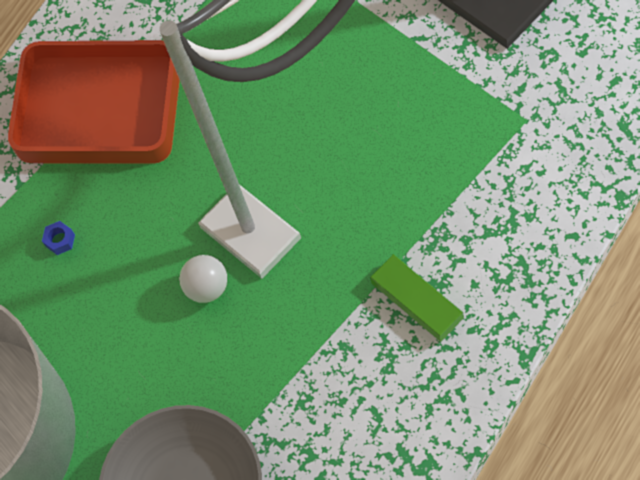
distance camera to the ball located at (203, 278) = 1.42 metres
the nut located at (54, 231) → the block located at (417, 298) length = 0.35 metres
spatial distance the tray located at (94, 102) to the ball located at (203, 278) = 0.24 metres
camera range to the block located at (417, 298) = 1.42 metres
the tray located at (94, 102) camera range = 1.56 metres
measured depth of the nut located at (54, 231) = 1.50 metres
